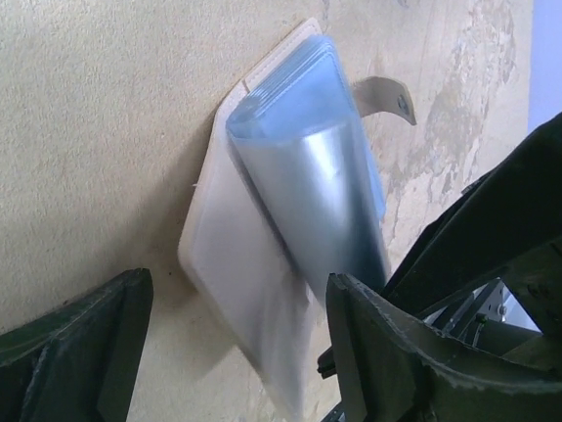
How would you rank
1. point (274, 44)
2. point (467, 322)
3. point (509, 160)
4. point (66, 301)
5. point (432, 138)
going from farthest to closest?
point (467, 322) → point (432, 138) → point (274, 44) → point (66, 301) → point (509, 160)

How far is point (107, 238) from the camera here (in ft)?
0.461

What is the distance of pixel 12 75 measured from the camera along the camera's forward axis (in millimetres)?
114

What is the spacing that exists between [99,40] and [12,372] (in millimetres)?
106

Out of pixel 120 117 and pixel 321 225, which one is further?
pixel 321 225

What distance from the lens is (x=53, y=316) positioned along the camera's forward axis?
0.095m

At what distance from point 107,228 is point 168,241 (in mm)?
26

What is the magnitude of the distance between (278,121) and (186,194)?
0.148 ft

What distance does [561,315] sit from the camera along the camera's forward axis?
0.145m

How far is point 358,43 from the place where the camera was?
0.798 ft

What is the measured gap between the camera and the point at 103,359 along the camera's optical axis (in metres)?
0.100

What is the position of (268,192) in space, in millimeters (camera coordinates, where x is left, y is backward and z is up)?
(5, -163, 7)

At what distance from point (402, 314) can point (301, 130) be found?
7.9 cm

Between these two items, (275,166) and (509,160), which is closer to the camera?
(509,160)

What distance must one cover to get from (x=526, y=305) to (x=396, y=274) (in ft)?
0.159

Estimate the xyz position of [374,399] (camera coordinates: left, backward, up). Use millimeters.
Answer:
(-20, -92, -41)

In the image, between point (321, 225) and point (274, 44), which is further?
point (274, 44)

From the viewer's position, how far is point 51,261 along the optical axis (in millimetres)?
127

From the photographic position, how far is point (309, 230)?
6.36 inches

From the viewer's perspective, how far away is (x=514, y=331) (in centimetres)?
40.7

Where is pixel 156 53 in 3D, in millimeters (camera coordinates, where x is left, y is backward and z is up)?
(44, -148, 56)

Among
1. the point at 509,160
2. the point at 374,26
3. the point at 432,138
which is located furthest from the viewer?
the point at 432,138

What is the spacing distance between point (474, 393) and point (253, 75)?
0.157 meters
